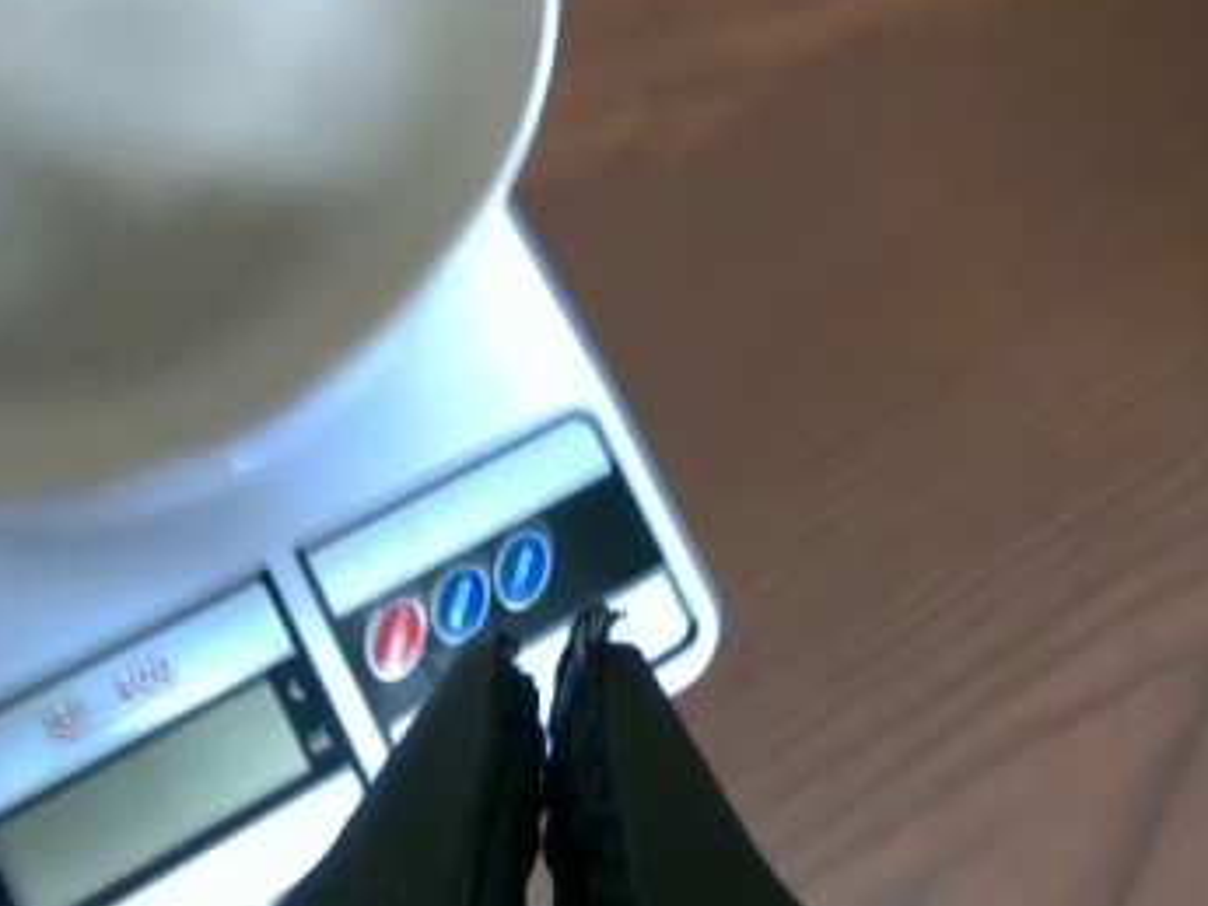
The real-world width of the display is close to 2.0 cm.
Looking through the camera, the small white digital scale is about 20.3 cm away.
